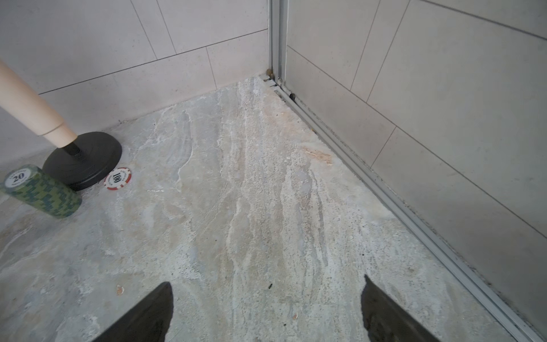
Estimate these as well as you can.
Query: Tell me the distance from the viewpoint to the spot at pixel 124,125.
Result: 38.3 cm
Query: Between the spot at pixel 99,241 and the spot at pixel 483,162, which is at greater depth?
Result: the spot at pixel 99,241
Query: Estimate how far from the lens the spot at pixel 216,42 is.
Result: 39.2 cm
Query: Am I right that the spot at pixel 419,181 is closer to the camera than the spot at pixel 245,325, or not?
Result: nope
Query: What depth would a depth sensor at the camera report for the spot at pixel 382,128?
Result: 30.1 cm
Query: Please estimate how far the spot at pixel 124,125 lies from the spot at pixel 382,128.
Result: 47.4 cm
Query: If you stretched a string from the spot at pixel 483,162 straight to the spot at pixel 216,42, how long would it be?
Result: 45.4 cm
